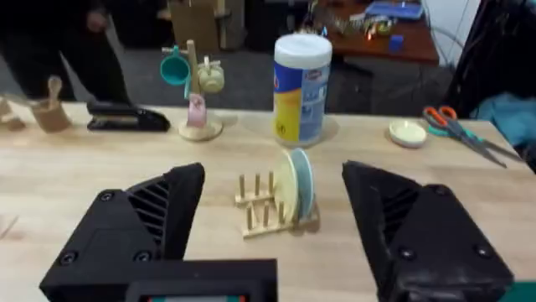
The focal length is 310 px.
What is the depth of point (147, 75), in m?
2.852
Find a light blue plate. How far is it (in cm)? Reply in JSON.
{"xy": [298, 155], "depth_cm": 48.4}
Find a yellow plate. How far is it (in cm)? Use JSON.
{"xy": [286, 185], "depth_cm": 48.1}
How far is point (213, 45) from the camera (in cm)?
325.4
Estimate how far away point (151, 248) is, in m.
0.112
